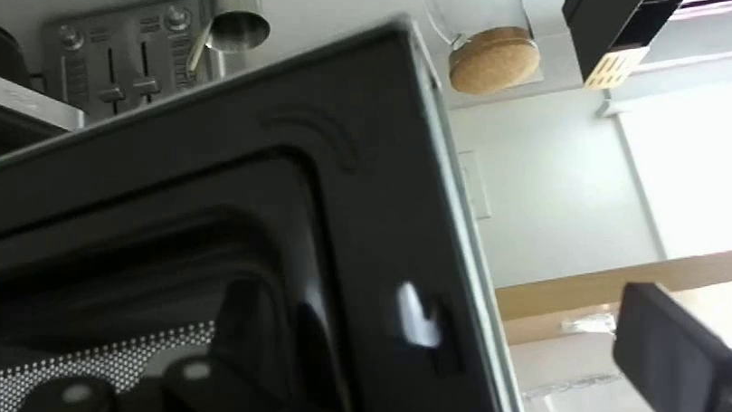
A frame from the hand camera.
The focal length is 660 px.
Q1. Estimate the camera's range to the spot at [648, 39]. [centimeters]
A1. 90

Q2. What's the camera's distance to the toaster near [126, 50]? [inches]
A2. 35

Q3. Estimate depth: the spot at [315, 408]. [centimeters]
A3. 10

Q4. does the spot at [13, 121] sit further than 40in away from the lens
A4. Nope

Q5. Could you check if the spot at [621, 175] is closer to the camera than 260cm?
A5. Yep

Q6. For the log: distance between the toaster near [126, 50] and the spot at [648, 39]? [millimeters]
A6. 687

